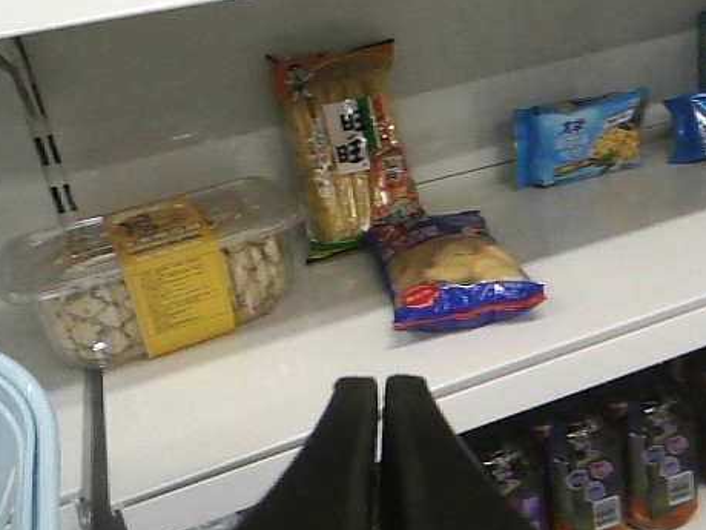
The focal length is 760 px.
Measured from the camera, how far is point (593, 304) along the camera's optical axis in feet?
1.912

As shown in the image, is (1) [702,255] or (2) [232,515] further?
(1) [702,255]

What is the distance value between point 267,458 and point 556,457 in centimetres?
32.6

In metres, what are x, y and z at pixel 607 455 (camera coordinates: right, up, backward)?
(0.235, -0.176, -0.704)

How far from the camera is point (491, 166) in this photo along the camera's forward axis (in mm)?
881

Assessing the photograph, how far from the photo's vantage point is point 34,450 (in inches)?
12.10

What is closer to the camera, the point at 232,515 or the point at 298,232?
the point at 232,515

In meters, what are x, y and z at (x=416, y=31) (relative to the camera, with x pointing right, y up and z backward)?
(0.068, 0.249, -0.801)

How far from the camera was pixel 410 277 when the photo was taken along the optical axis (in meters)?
0.609

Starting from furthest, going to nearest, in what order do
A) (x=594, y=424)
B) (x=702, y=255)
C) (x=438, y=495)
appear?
(x=594, y=424)
(x=702, y=255)
(x=438, y=495)

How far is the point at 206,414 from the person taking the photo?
0.532m

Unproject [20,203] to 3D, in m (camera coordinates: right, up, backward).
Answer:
(-0.319, 0.059, -0.746)

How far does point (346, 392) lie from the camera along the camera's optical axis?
0.110 metres

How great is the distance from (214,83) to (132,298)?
0.272 m

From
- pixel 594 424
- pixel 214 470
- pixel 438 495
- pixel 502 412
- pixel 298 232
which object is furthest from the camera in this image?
pixel 298 232

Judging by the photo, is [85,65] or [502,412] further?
[85,65]

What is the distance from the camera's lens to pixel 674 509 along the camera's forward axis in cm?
74.0

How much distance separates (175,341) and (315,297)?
0.418 feet

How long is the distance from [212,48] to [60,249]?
24.8 centimetres

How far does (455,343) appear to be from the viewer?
56.5cm

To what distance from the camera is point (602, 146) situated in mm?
820

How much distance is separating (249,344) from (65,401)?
5.60 inches
